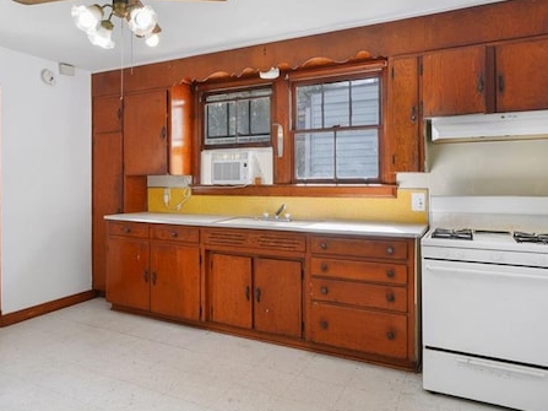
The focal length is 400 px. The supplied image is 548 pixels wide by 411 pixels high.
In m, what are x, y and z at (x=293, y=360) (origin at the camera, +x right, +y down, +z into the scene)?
(0.13, 1.08, 2.88)

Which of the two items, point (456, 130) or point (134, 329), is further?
point (134, 329)

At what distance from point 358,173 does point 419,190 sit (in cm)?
50

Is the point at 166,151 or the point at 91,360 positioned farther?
the point at 166,151

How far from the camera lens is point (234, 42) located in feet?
10.9

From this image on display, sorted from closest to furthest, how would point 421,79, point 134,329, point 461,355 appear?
point 461,355 → point 421,79 → point 134,329

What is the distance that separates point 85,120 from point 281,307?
9.37ft

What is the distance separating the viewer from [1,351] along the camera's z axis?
286cm

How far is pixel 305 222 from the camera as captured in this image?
11.0 ft

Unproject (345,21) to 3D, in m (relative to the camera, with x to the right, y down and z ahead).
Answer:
(0.51, -1.35, 2.95)

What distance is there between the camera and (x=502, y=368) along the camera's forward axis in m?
2.33

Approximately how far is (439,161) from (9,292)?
12.3ft

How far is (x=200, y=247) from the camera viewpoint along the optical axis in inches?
131

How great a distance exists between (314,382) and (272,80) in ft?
8.17

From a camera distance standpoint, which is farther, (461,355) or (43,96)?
(43,96)

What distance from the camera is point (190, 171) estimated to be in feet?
13.1

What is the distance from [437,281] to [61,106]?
3669mm

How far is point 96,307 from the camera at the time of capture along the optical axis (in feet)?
12.9

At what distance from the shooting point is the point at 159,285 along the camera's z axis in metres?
3.49

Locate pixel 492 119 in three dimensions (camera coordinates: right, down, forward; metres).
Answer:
(1.40, -0.56, 2.72)

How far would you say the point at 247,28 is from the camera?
3029 millimetres

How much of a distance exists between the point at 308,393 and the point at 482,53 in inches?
95.1

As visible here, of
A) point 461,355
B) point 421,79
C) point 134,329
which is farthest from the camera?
point 134,329
